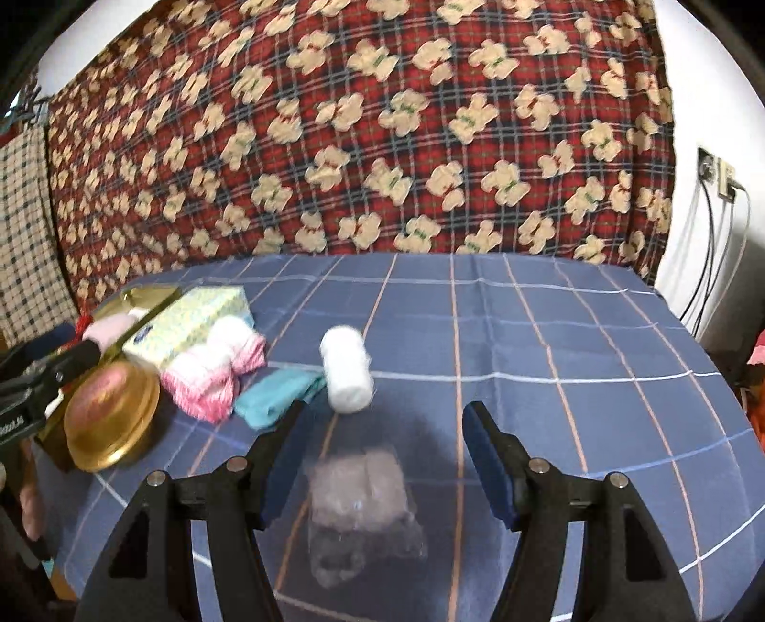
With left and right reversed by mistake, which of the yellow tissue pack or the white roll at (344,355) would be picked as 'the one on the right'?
the yellow tissue pack
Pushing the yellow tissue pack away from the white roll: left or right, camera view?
left
